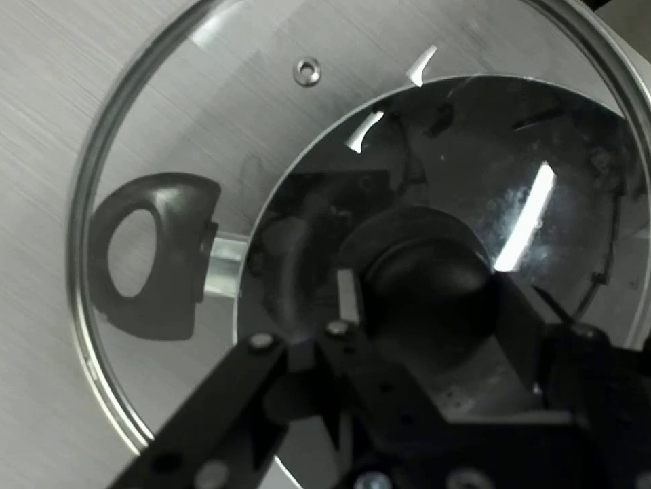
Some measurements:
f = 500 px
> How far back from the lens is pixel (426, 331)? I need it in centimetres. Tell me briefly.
The camera is separated from pixel (426, 331) by 15.8 centimetres.
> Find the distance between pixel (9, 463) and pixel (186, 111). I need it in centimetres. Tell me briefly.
The estimated distance from pixel (186, 111) to pixel (9, 463) is 27.7 centimetres.
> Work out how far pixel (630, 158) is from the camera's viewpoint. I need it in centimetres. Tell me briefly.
The estimated depth of pixel (630, 158) from the camera is 21.1 centimetres.
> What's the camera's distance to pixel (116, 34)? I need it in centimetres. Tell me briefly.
In camera coordinates, pixel (116, 34) has a depth of 32.9 centimetres.
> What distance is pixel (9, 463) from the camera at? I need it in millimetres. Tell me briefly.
The camera is separated from pixel (9, 463) by 356 millimetres.
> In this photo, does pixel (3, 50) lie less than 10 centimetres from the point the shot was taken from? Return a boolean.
false
